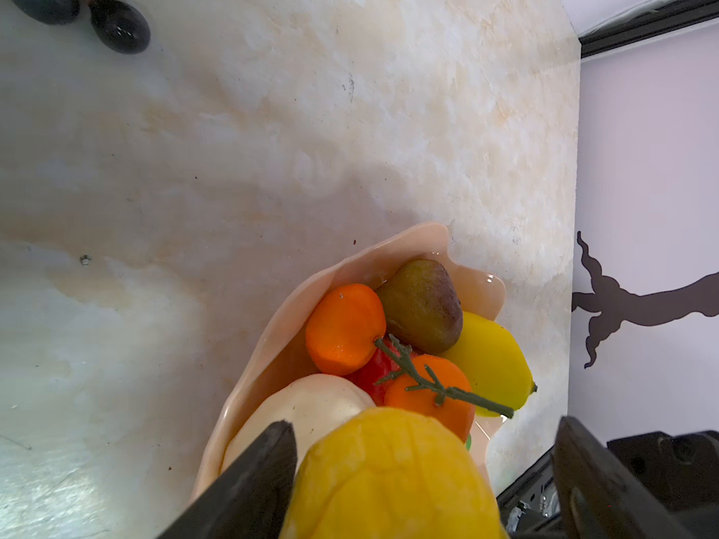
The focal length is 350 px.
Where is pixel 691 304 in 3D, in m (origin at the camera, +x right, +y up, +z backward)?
(0.565, -0.058, -0.509)

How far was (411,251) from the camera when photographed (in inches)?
8.16

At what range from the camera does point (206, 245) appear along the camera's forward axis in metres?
0.191

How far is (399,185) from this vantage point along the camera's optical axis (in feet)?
0.918

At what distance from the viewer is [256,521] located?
85 millimetres

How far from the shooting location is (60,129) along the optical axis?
15.4 cm

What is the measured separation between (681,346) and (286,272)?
0.674 metres

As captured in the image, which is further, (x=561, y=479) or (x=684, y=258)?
(x=684, y=258)

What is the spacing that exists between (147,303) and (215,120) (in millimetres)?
88

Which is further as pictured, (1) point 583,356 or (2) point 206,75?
(1) point 583,356

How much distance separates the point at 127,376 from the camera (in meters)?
0.175

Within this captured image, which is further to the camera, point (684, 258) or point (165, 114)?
point (684, 258)

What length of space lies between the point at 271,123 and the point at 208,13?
0.055m

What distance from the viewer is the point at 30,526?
0.528 feet

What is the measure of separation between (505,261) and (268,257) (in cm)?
30.8

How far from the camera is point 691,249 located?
0.511m

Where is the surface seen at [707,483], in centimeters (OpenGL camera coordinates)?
(12.1, -7.0, -10.7)

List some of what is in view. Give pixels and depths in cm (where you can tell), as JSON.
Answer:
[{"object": "small yellow pear", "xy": [391, 484]}, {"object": "peach-pink fruit bowl", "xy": [263, 356], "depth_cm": 15.2}, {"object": "lemon", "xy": [495, 362], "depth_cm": 21.2}]
